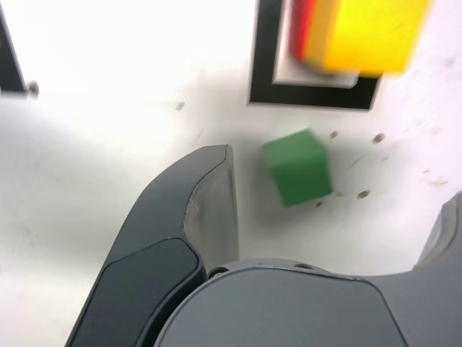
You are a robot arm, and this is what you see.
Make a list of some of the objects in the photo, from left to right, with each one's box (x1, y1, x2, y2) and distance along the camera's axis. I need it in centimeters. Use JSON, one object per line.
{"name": "green cube", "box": [263, 130, 333, 207], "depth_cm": 20.4}
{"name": "red block", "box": [289, 0, 316, 61], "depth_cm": 16.2}
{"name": "yellow block", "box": [303, 0, 431, 77], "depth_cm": 12.3}

